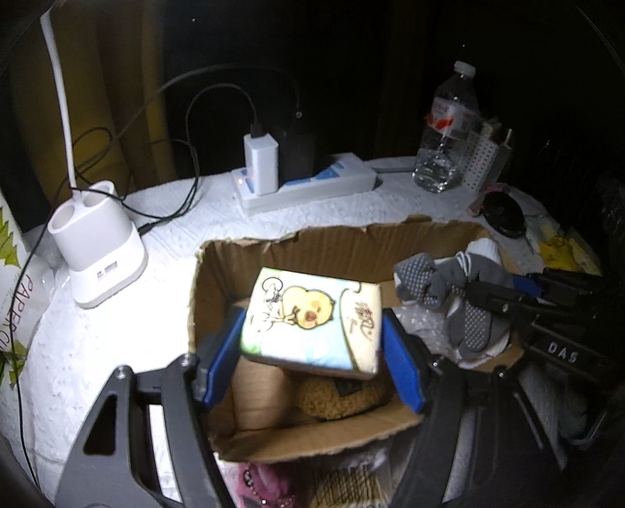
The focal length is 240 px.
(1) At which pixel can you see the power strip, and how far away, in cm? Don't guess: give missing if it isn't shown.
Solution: (309, 184), 28 centimetres
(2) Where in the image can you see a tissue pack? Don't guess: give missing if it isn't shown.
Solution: (313, 317)
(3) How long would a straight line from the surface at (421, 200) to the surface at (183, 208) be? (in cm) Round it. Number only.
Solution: 33
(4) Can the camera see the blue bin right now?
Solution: no
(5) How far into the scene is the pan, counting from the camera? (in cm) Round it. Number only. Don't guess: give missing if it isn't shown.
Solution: missing
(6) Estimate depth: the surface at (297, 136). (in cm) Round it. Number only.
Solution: 24
